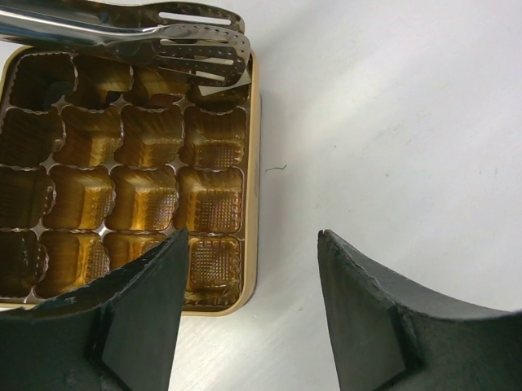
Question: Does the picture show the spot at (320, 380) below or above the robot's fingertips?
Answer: Below

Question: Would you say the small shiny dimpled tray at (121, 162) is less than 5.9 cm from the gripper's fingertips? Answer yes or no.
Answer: No

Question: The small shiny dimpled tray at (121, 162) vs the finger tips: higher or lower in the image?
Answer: Higher

